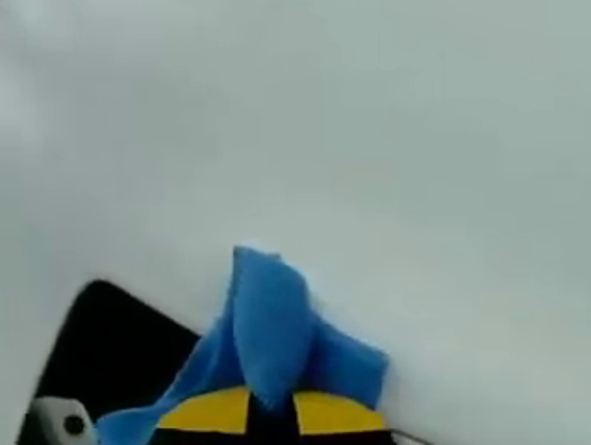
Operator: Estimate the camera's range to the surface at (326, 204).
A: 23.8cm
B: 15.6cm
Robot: B
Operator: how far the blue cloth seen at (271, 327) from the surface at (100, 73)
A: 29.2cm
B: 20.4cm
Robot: B
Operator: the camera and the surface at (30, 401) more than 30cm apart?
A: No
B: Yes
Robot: A
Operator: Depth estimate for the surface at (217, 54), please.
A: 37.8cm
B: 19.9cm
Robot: B
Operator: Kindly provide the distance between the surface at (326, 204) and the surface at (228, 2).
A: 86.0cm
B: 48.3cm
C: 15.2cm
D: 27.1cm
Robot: C
